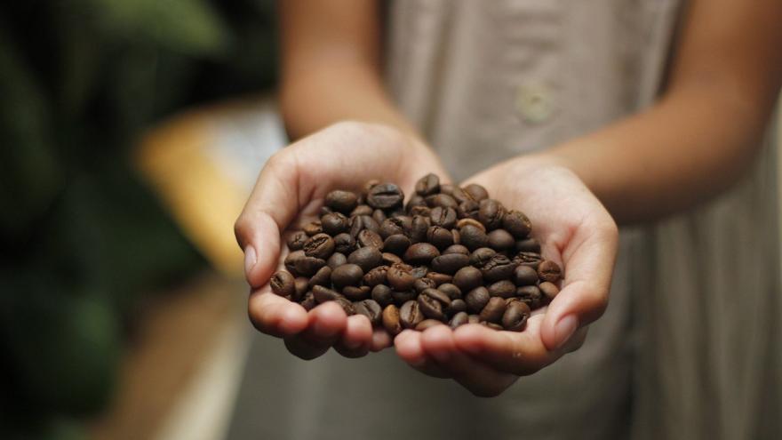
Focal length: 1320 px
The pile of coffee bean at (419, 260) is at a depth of 44.7 centimeters.
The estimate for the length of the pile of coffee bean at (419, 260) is 9.0 centimeters.
